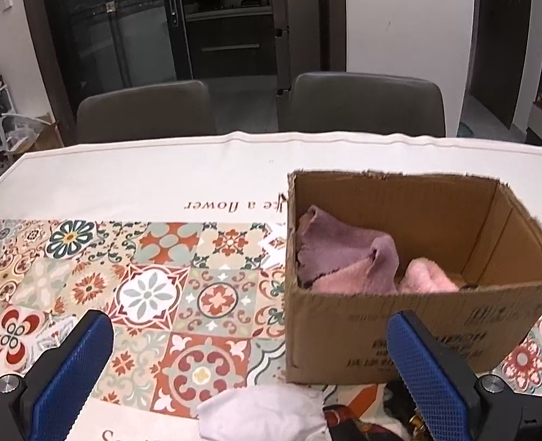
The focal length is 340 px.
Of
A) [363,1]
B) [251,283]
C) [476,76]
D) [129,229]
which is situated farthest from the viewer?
[476,76]

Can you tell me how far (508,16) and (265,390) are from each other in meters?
3.498

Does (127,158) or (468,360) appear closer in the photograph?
(468,360)

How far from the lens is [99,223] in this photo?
52.4 centimetres

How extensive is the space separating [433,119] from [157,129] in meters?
0.666

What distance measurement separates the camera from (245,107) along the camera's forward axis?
272.7 cm

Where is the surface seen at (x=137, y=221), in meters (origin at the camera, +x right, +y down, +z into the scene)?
(-0.219, 0.002, 0.525)

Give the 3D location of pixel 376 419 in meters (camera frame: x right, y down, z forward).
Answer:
(0.104, 0.192, 0.276)

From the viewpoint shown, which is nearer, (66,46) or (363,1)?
(363,1)

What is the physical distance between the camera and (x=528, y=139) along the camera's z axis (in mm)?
2141

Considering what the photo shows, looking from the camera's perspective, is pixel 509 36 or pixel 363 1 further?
pixel 509 36

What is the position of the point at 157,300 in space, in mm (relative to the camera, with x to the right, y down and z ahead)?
(-142, 101, 402)

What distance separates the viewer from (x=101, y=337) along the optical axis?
0.096 meters

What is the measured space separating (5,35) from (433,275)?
217.8cm

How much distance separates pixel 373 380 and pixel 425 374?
0.818 feet

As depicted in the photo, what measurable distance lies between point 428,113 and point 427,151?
0.126m

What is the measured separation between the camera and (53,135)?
1.614 meters

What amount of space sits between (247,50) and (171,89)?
2800mm

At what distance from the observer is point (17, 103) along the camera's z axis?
4.993ft

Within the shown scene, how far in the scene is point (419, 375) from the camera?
0.086 metres

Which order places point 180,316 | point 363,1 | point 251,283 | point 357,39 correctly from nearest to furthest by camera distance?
point 180,316 < point 251,283 < point 363,1 < point 357,39

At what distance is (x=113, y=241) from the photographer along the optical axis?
1.606ft

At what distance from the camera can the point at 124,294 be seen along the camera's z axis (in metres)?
0.407
